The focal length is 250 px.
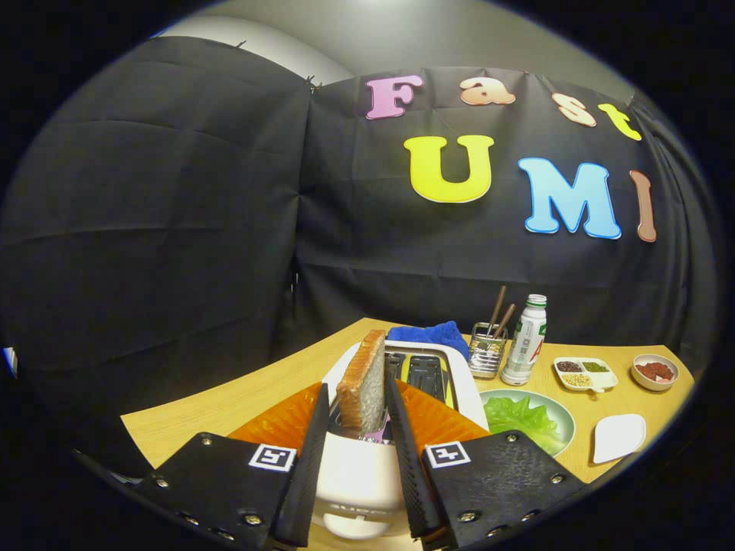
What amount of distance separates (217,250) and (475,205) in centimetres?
83.2

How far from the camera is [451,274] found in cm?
76.0

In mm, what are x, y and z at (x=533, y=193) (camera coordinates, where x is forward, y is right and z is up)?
(626, 523, 300)

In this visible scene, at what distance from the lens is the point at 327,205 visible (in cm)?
93.9

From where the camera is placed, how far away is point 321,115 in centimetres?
91.8

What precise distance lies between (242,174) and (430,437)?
0.930m

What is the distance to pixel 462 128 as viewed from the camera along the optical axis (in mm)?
707

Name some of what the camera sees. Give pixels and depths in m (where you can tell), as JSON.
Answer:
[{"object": "wire utensil holder", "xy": [488, 350]}, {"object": "white toaster", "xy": [467, 390], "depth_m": 0.162}, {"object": "blue cloth", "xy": [430, 334], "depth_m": 0.526}, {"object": "pale green plate", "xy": [563, 417]}, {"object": "bottle", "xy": [524, 340], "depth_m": 0.378}, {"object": "divided dish", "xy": [585, 374]}]

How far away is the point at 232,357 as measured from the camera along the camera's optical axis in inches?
29.91

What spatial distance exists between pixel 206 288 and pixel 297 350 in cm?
54.5

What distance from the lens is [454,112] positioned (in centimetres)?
71.2

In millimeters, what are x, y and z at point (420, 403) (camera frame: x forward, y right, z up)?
(106, 27, -72)

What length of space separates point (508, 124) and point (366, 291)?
904 mm

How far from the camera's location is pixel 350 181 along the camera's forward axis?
0.892 meters

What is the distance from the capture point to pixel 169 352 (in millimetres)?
544

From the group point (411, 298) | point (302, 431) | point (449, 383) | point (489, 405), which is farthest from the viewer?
point (411, 298)

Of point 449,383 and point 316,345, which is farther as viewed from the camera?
point 316,345

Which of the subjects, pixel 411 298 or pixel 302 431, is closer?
pixel 302 431
